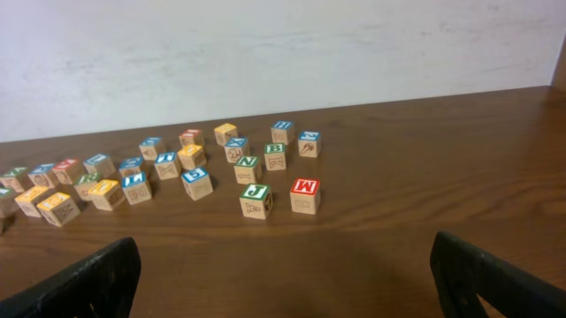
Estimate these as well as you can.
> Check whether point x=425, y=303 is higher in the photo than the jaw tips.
Nope.
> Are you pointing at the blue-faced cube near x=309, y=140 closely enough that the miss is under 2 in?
nope
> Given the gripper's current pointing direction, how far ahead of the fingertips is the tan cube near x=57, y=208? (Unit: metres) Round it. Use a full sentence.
Along the tool axis, the tan cube near x=57, y=208 sits beyond the tool tip by 0.23 m.
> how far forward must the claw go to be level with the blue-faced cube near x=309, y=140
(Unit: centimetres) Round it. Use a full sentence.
Ignoring sideways offset, the blue-faced cube near x=309, y=140 is ahead of the fingertips along the gripper's axis by 34 cm.
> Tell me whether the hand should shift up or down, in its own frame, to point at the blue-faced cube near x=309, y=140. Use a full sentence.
For pointing at the blue-faced cube near x=309, y=140, the required vertical shift in the gripper frame is down.
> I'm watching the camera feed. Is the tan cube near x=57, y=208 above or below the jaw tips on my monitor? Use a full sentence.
In the camera image, the tan cube near x=57, y=208 is above the jaw tips.
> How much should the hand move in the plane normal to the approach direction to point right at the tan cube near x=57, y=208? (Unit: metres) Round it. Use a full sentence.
To center the tan cube near x=57, y=208 on the tool axis, the gripper moves 0.29 m to the left and 0.14 m down.
